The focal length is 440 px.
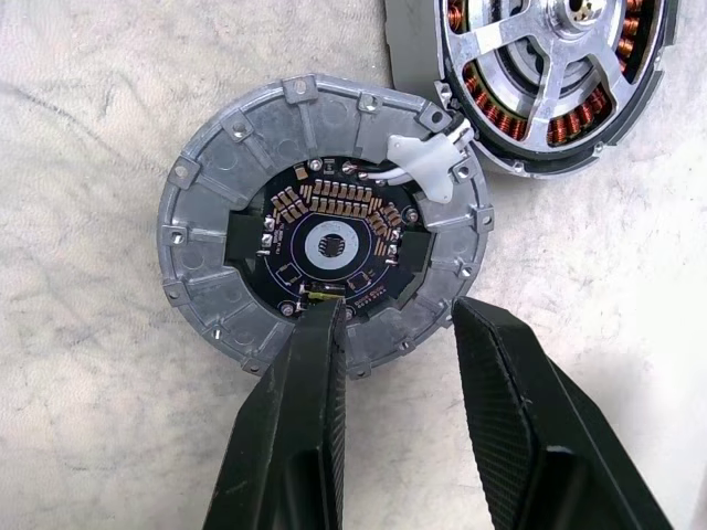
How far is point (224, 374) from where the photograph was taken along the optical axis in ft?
0.447

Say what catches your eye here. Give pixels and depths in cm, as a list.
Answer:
- lid (227, 178): 9.3 cm

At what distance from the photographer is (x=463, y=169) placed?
103mm

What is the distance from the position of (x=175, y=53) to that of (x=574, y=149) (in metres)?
0.116

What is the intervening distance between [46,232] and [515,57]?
0.129m

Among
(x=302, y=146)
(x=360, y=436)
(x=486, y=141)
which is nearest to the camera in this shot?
(x=302, y=146)

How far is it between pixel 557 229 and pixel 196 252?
0.491ft

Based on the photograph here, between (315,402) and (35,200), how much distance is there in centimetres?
8.8

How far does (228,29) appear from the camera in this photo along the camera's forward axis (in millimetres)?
108

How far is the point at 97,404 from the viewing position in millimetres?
124

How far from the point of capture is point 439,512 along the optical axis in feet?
0.666

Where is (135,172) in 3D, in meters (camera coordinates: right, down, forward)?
(-0.054, -0.023, 0.110)

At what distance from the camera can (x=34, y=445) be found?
4.72 inches

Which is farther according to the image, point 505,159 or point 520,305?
point 520,305

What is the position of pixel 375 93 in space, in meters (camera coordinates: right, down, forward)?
(0.006, -0.036, 0.091)

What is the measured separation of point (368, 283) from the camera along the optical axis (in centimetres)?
11.3

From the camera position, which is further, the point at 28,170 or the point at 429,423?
the point at 429,423

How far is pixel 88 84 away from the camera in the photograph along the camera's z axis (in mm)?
101
